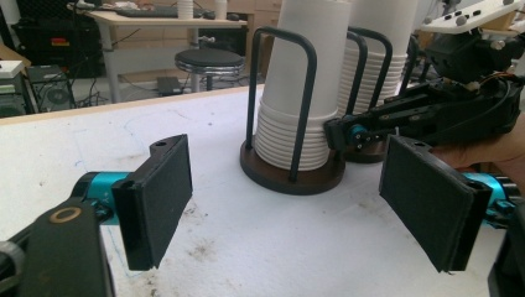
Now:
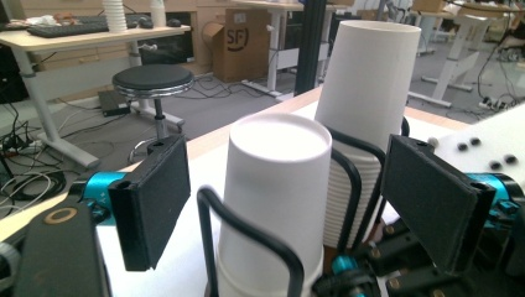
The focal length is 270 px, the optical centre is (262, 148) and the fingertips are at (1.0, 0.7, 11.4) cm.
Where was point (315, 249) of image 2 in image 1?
[330, 104]
